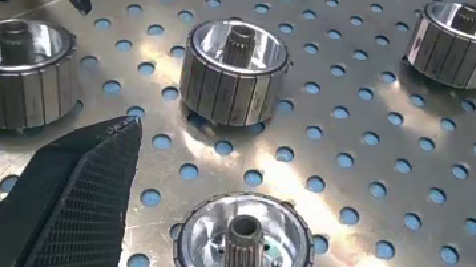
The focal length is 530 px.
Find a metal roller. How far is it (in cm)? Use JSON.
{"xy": [16, 65], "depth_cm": 16.7}
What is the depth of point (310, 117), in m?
0.205
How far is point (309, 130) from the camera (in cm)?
20.3
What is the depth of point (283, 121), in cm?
20.2
